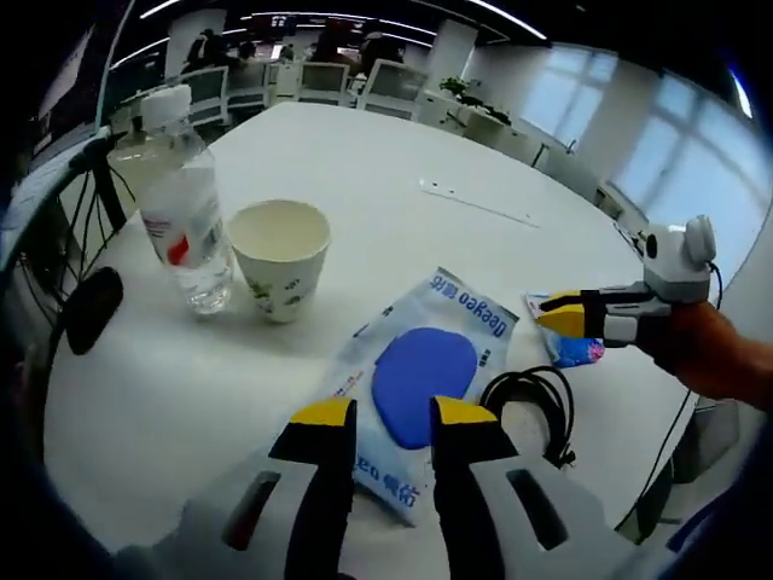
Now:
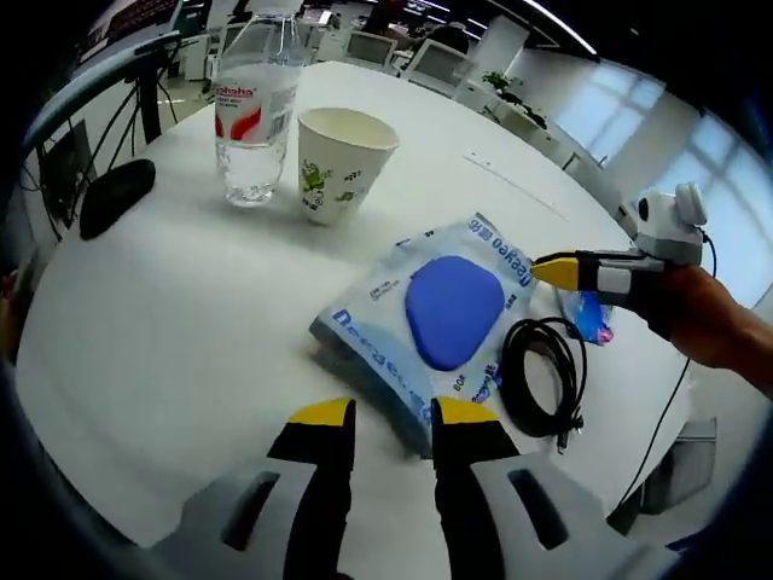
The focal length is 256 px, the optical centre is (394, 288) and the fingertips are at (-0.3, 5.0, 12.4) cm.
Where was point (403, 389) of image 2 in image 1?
[376, 482]
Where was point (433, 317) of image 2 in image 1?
[401, 398]
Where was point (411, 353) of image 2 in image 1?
[382, 439]
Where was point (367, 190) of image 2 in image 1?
[315, 285]
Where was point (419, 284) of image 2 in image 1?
[384, 369]
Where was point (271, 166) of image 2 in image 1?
[219, 272]
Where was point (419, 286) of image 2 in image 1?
[385, 371]
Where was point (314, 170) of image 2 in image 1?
[256, 284]
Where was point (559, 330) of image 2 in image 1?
[546, 376]
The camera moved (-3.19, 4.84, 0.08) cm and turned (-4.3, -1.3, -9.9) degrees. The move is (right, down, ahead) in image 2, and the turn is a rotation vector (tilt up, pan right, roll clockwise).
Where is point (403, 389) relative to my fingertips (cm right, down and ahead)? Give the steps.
Same point in image 1: (376, 482)
Lens distortion: too large to triangulate
Estimated depth: about 12.8 cm
Right of the camera: about 0.5 cm
Down from the camera: about 5.4 cm
Offset = (right, down, depth) - fingertips = (0.5, 5.4, 12.8) - (-0.3, 5.0, 12.4) = (0.8, 0.4, 0.4) cm
Between the fingers? yes
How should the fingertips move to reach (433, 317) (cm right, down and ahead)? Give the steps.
Same point in image 1: (401, 398)
Lens distortion: too large to triangulate
Estimated depth: about 17.5 cm
Right of the camera = (x - centre x) * depth / focal length = (433 - 394) * 17.5 / 256 = 2.7 cm
Down from the camera = (y - centre y) * depth / focal length = (317 - 288) * 17.5 / 256 = 2.0 cm
Offset = (right, down, depth) - fingertips = (2.7, 2.0, 17.5) - (-0.3, 5.0, 12.4) = (3.0, -3.0, 5.1) cm
Between the fingers? no
